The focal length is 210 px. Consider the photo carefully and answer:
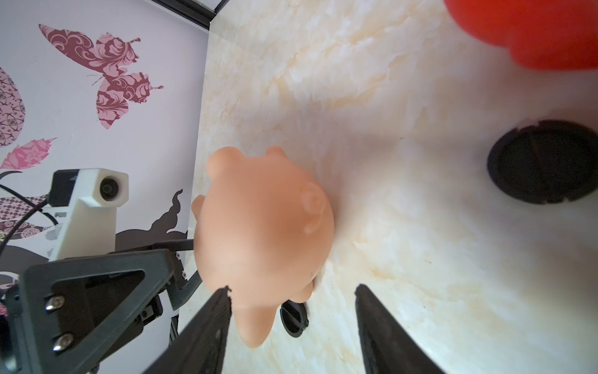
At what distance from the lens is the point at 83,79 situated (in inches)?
15.91

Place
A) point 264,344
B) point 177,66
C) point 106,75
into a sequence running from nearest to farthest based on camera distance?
point 264,344, point 106,75, point 177,66

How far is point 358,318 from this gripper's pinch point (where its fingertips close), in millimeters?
31

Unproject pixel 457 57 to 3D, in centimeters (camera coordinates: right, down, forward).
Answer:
(10.2, -7.0, 12.8)

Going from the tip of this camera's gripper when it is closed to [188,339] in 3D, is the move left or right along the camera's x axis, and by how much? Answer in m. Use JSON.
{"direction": "left", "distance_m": 0.033}

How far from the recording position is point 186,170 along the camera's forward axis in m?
0.544

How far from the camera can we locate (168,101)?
49.7cm

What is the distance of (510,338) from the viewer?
104mm

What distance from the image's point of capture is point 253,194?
0.132m

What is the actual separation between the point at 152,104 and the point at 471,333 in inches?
23.69

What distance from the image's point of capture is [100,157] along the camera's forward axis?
0.438 meters

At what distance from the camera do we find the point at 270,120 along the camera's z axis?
27.4cm

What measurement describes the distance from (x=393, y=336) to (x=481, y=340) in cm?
9.1

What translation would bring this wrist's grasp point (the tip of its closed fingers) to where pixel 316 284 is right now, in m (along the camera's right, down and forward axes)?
(0.023, 0.042, 0.104)

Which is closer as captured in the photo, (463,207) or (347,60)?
(463,207)

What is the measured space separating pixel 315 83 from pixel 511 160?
0.536 feet

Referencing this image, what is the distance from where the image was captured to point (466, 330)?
0.383 feet

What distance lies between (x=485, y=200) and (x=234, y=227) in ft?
0.469

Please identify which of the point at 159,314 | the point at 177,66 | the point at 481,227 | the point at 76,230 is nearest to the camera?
the point at 481,227

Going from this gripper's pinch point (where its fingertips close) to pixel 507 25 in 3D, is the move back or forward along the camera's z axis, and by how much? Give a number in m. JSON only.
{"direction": "back", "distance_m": 0.026}

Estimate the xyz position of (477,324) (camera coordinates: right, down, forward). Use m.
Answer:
(0.101, 0.073, 0.113)

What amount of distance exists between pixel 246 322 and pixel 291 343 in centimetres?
11.0

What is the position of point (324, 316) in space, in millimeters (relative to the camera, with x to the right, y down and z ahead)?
(30, 115, 189)

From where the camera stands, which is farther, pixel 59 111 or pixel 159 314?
pixel 59 111

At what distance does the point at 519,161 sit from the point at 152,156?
23.26 inches

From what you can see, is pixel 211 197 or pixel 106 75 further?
pixel 106 75

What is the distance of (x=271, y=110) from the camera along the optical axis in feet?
0.899
